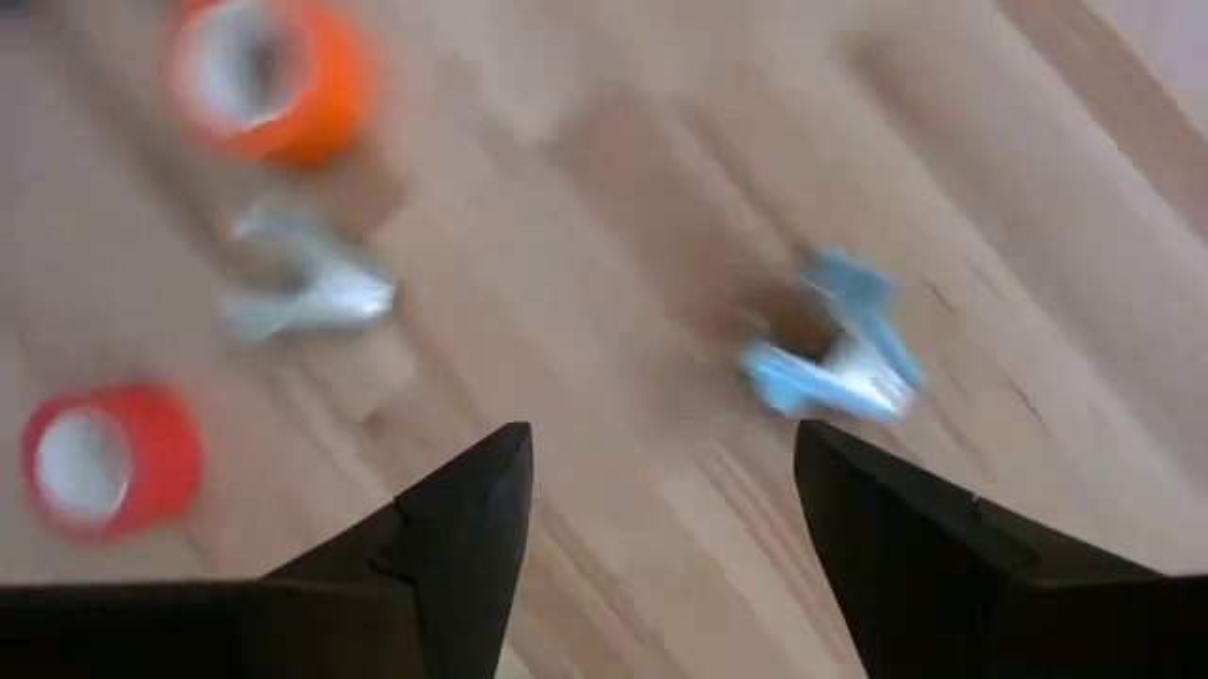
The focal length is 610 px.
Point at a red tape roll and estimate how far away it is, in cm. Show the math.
Position in the image: (110, 446)
Opposite edges: (97, 391), (125, 532)
Size in pixels = sqrt((125 - 97)^2 + (532 - 391)^2) = 144 px
Real size: about 5.9 cm
Depth = focal length * real size / size in pixels = 610 * 5.9 / 144 = 25.0 cm
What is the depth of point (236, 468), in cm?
25.7
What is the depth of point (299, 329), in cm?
24.1
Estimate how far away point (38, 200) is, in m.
0.262
